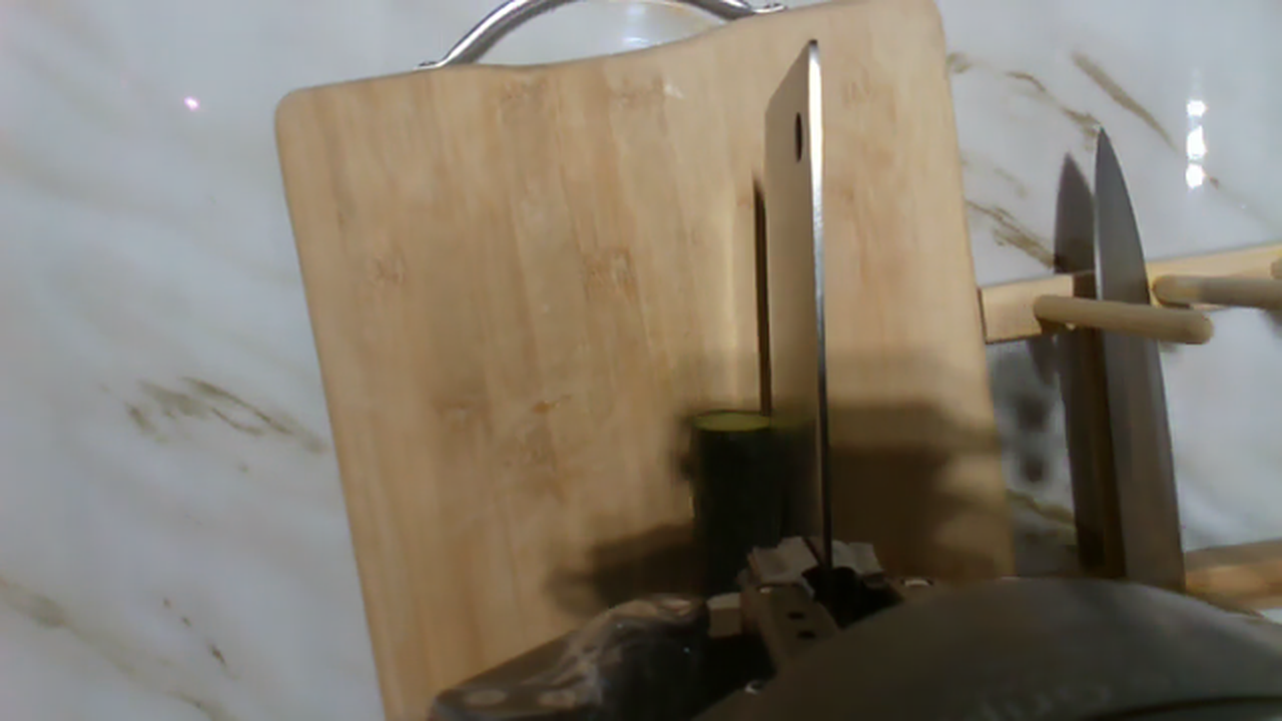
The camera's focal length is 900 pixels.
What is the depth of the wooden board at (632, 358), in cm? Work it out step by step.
Real size ≈ 23.4 cm
Edge pixels: (328, 409), (977, 301)
Size in pixels = sqrt((977 - 328)^2 + (409 - 301)^2) = 658 px
Distance from the camera = focal length * real size / size in pixels = 900 * 23.4 / 658 = 32.0 cm
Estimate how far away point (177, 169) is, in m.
0.338
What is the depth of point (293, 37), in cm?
33.2
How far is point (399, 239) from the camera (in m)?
0.322
